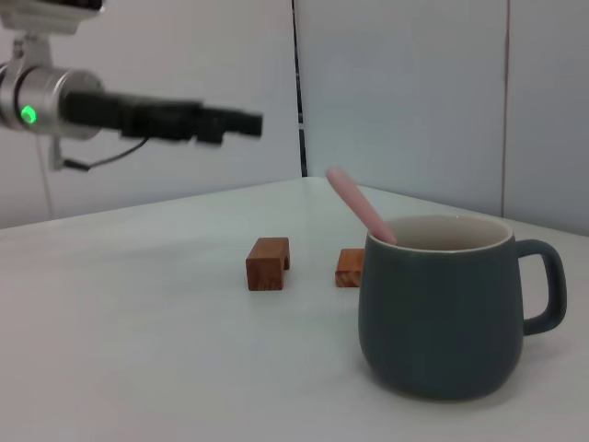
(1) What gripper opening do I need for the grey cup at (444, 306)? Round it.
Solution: Roughly 12 cm
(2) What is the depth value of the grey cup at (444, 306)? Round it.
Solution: Roughly 28 cm
